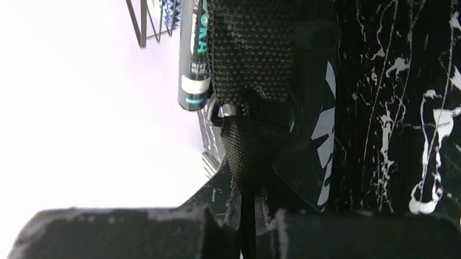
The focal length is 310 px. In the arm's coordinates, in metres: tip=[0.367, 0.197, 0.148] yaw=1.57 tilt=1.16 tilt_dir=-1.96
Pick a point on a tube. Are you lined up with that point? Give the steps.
Tube: pixel (194, 41)
Going straight down, the gripper lands at: (434, 100)
Offset right in the image ≈ -0.367 m
Offset up in the image ≈ -0.048 m (measured parallel to the ground, though from here the point appears above the landing spot)
Image right, in the arm's axes = (cos(yaw), sin(yaw)) = (cos(1.57), sin(1.57)) = (0.001, 1.000)
Image up, in the arm's axes = (-sin(yaw), cos(yaw)) = (-1.000, 0.001)
Move = offset right * image right + offset up * image up = -0.367 * (0.001, 1.000) + (-0.048) * (-1.000, 0.001) = (0.048, -0.367) m
Target = tip + move = (0.367, 0.197) + (0.048, -0.367) = (0.415, -0.170) m
Length of the move = sqrt(0.048^2 + (-0.367)^2) = 0.370 m
Lined up (within 0.02 m)? 0.370 >= 0.02, so no
